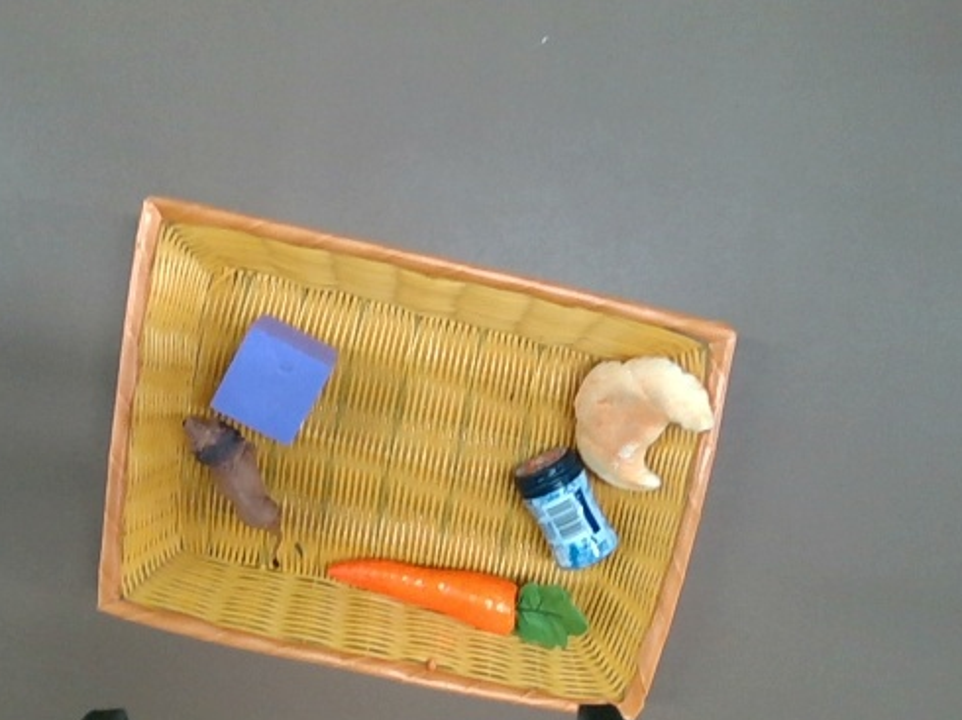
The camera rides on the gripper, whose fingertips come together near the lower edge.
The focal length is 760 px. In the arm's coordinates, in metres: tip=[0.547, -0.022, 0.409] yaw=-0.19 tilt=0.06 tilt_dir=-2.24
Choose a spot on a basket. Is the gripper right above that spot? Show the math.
Basket: at (466, 360)
Where the gripper would land: (402, 428)
Error right in the picture ≈ 0.047 m
Error up in the picture ≈ 0.050 m
Picture right, in the arm's axes = (cos(yaw), sin(yaw)) = (cos(-0.19), sin(-0.19)) = (0.982, -0.189)
Picture up, in the arm's axes = (-sin(yaw), cos(yaw)) = (0.189, 0.982)
Move = error right * picture right + error up * picture up = 0.047 * (0.982, -0.189) + 0.050 * (0.189, 0.982) = (0.056, 0.040) m
Target = tip + move = (0.547, -0.022) + (0.056, 0.040) = (0.603, 0.018) m
Distance to move = sqrt(0.056^2 + 0.040^2) = 0.069 m
Lined up (within 0.02 m)? 0.069 >= 0.02, so no
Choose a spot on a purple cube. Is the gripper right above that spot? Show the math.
Purple cube: at (277, 373)
Where the gripper would land: (402, 428)
Error right in the picture ≈ -0.077 m
Error up in the picture ≈ 0.047 m
Picture right, in the arm's axes = (cos(yaw), sin(yaw)) = (cos(-0.19), sin(-0.19)) = (0.982, -0.189)
Picture up, in the arm's axes = (-sin(yaw), cos(yaw)) = (0.189, 0.982)
Move = error right * picture right + error up * picture up = -0.077 * (0.982, -0.189) + 0.047 * (0.189, 0.982) = (-0.067, 0.061) m
Target = tip + move = (0.547, -0.022) + (-0.067, 0.061) = (0.480, 0.039) m
Distance to move = sqrt((-0.067)^2 + 0.061^2) = 0.091 m
Lined up (within 0.02 m)? 0.091 >= 0.02, so no
